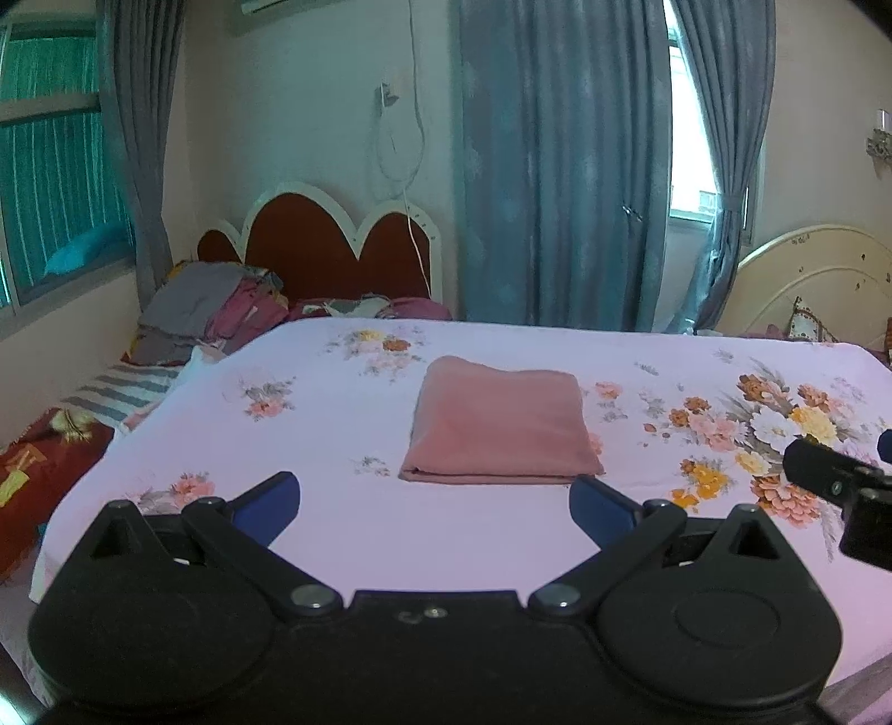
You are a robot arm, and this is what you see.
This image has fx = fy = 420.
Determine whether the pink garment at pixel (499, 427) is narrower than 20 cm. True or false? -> false
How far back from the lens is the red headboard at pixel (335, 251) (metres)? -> 1.848
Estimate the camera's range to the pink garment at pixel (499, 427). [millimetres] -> 595
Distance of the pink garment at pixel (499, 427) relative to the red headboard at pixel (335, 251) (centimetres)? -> 152.6
